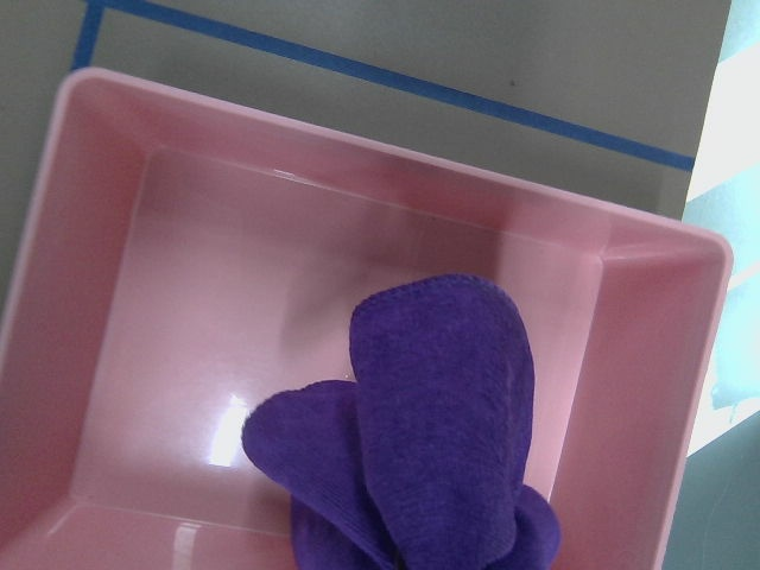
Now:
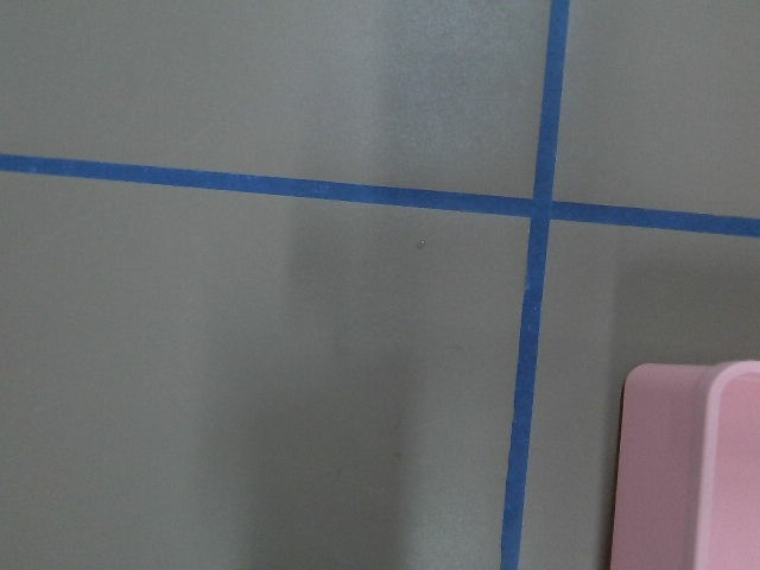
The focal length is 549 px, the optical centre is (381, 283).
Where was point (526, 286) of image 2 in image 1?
[71, 61]
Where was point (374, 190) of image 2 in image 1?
out of view
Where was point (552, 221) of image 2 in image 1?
[107, 9]
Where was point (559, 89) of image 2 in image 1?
out of view
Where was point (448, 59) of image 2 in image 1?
out of view
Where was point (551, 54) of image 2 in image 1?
out of view
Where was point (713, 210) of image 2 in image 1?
[243, 24]
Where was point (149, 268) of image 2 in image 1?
out of view
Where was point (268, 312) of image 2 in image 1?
out of view
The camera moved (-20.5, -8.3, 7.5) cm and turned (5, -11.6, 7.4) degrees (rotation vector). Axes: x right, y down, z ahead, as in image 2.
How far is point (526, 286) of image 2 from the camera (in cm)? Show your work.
In image 1: (71, 61)
Lens distortion: small
Corrected for the turn = (71, 61) rotated by (-5, 11.6, -7.4) degrees = (190, 162)
Shift in x = 190 - 526 = -336 px
Pixels from centre = 190 - 381 = -191 px
Depth = (focal length * move right - pixels from centre * move ahead) / shift = (549 * (-20.5) - (-191) * 7.5) / (-336) = (-11254.5 - (-1432.5)) / (-336) = -9822 / (-336) = 29.2 cm
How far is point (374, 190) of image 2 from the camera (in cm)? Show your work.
In image 1: out of view, so can't triangulate
Depth: about 29.9 cm
